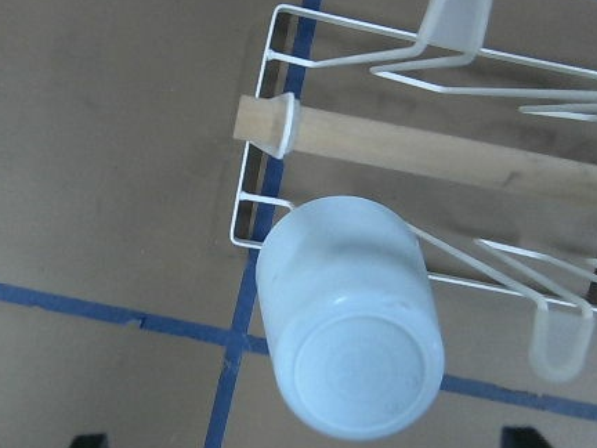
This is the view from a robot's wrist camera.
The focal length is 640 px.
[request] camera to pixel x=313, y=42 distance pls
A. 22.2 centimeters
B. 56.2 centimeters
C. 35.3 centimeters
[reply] C
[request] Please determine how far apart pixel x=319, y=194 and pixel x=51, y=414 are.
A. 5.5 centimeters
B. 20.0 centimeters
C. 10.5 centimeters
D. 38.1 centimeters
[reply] B
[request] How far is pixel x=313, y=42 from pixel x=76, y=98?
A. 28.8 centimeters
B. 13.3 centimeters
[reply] B
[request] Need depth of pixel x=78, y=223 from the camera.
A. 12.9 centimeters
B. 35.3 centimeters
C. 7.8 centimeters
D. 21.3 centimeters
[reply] B
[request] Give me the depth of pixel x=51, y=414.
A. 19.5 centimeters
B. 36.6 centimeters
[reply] B
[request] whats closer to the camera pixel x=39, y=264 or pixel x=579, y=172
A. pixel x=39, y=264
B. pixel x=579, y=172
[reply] B
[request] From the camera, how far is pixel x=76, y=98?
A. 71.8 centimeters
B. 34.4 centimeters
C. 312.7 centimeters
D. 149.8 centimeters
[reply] B
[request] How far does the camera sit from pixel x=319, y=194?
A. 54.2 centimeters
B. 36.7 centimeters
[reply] B
